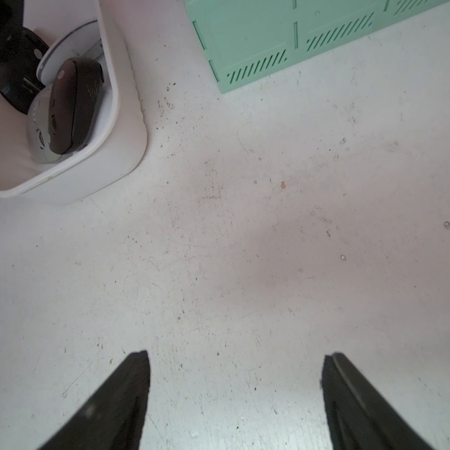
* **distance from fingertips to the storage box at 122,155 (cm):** 23
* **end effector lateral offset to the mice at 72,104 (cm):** 17 to the left
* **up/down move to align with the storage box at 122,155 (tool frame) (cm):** 3 up
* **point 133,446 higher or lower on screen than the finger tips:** lower
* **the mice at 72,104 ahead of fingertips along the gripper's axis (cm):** 20
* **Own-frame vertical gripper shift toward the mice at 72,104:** up
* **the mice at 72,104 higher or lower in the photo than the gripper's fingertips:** higher
